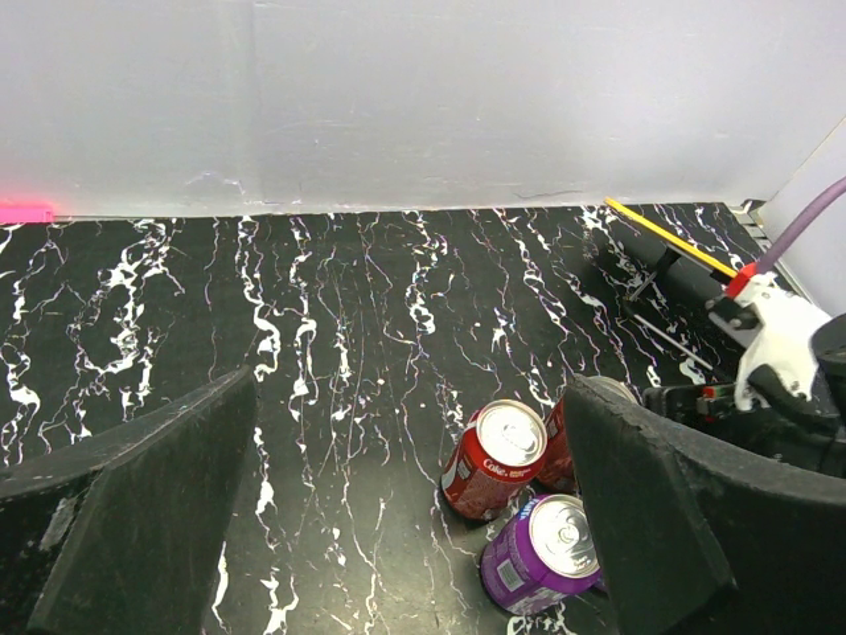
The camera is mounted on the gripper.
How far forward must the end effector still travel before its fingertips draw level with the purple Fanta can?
1.3 centimeters
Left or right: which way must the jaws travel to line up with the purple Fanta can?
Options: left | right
right
